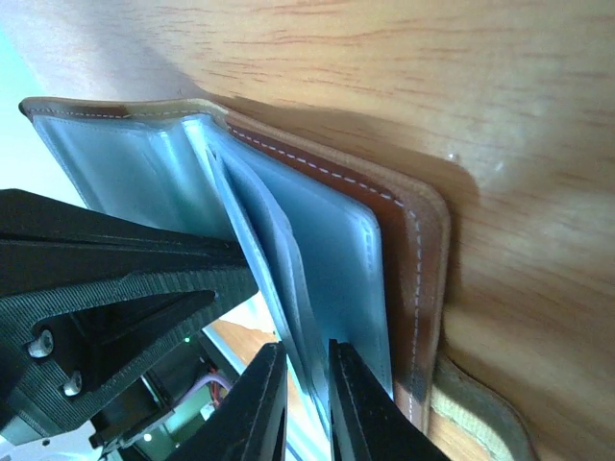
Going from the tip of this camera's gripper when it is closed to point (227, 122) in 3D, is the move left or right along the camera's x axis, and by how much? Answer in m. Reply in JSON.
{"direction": "left", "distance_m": 0.020}

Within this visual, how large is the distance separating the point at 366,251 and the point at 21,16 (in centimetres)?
34.0

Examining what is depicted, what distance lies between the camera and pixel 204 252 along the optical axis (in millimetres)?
119

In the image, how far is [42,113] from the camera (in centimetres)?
11.5

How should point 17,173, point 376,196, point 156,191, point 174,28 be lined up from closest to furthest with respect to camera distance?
point 376,196
point 174,28
point 156,191
point 17,173

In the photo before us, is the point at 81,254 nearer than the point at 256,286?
Yes

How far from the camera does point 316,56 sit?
0.060m

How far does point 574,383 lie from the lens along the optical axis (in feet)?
0.180

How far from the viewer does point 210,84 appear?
0.095 m

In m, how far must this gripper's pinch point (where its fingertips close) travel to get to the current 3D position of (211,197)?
0.055

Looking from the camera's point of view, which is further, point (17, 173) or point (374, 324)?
point (17, 173)

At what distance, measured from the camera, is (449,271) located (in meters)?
0.063

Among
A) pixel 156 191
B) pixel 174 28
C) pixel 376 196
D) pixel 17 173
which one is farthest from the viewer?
pixel 17 173

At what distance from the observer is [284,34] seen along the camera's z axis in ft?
0.208

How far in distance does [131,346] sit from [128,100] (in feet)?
0.349

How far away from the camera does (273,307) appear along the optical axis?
0.310 feet

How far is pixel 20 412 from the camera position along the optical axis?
105mm

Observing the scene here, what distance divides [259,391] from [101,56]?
0.526 feet

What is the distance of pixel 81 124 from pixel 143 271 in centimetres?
4.9

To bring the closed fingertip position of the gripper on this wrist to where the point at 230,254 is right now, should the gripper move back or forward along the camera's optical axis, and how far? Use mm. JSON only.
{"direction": "forward", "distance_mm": 26}

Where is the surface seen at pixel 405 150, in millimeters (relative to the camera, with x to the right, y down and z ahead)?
(15, -12, 56)

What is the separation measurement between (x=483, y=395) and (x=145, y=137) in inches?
4.04

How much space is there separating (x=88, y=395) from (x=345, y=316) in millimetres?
87

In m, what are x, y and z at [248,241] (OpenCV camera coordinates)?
(-0.014, 0.003, 0.094)

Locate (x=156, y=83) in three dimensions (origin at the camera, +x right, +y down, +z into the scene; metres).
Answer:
(-0.050, -0.048, 0.126)

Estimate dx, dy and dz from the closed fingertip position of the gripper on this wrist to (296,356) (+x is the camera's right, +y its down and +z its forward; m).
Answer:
(-0.003, -0.001, 0.002)

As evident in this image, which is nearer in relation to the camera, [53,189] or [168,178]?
[168,178]
